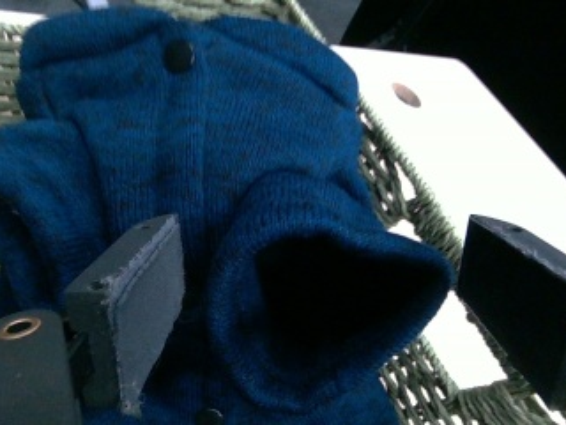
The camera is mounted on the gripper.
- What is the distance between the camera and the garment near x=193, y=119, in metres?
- ~0.130 m
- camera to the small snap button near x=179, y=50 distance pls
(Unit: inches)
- ~5.4 in
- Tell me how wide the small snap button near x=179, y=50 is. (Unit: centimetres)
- ~1.0 cm
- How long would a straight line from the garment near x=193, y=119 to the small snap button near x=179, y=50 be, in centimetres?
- ~2.8 cm
